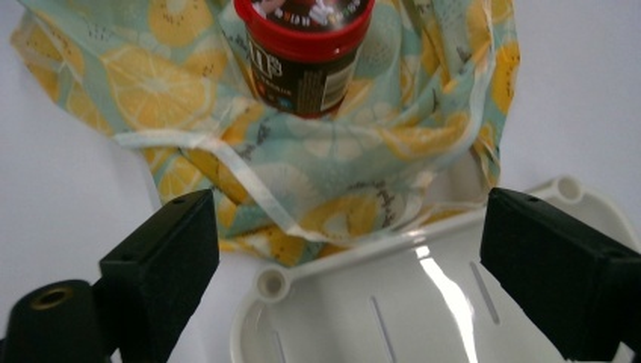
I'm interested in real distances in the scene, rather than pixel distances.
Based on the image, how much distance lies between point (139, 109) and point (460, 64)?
6.70 inches

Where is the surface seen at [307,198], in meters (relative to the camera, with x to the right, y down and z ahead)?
(-0.005, 0.008, 0.147)

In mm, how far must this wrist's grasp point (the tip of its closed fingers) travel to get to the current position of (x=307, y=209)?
42

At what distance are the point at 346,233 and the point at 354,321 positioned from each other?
0.178 feet

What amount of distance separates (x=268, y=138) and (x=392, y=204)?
0.222 ft

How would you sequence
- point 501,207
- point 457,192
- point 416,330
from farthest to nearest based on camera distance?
point 457,192, point 416,330, point 501,207

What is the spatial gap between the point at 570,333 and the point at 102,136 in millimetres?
232

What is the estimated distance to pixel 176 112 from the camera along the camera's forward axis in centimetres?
15.1

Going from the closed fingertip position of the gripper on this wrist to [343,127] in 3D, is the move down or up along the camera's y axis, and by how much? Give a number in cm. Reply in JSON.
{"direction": "up", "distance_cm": 2.8}

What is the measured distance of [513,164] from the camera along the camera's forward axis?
0.219 meters

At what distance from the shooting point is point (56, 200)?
0.184 meters

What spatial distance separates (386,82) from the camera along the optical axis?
186 mm

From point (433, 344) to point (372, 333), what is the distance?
34mm

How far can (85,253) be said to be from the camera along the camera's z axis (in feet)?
0.580

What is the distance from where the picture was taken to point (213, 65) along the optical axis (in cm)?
19.1

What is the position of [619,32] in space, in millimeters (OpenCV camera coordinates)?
(242, -120, 265)

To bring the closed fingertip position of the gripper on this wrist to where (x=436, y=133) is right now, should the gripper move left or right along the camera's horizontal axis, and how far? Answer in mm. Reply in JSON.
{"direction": "right", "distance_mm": 42}

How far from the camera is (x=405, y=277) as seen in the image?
0.189 m

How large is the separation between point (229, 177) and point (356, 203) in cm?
6.1

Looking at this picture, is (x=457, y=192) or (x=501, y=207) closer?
(x=501, y=207)

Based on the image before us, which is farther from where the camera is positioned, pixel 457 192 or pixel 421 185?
pixel 457 192

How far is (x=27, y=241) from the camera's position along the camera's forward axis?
0.576 feet

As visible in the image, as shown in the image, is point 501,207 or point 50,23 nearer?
point 501,207

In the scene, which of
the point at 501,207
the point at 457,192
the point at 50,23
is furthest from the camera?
the point at 457,192

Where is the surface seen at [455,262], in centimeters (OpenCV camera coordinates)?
(8.1, 4.8, 19.5)

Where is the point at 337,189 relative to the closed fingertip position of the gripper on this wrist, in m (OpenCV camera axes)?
(-0.001, -0.003, 0.035)

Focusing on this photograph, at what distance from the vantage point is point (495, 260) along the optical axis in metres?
0.088
